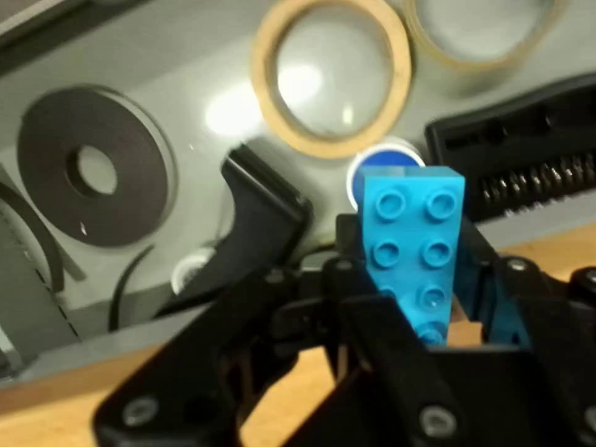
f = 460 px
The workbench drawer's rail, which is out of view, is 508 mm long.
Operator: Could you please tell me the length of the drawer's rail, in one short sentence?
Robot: The drawer's rail is 508 mm long.
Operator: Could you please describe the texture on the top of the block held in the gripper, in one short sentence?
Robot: Its top is covered with raised round studs, each with a hollow centre.
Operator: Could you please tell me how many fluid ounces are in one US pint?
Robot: 16 US fluid ounces
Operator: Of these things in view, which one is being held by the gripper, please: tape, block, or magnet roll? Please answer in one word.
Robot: Block
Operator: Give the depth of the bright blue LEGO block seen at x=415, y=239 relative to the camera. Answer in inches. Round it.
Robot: 6
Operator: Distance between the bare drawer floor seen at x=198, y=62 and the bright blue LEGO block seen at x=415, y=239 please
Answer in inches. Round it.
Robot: 9
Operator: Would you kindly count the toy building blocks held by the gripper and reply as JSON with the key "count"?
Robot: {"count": 1}
